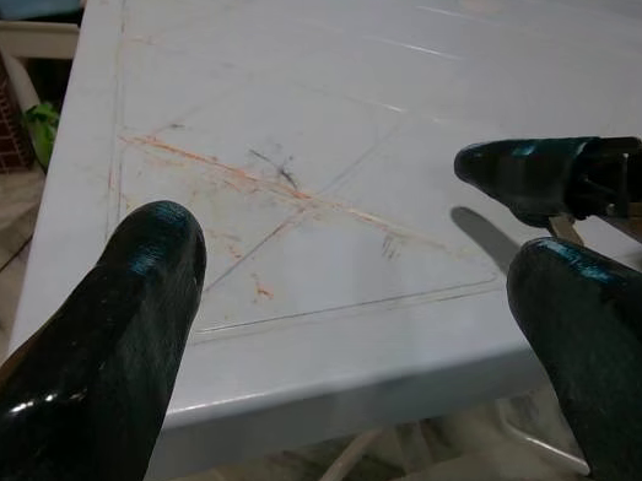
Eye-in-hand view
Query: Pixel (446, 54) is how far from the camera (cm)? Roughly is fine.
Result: 39 centimeters
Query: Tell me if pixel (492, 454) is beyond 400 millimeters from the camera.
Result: yes
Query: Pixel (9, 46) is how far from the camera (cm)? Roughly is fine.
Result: 108 centimeters
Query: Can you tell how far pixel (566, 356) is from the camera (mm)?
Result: 83 millimeters
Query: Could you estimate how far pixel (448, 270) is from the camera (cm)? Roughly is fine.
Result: 21 centimeters
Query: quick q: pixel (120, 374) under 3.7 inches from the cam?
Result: yes
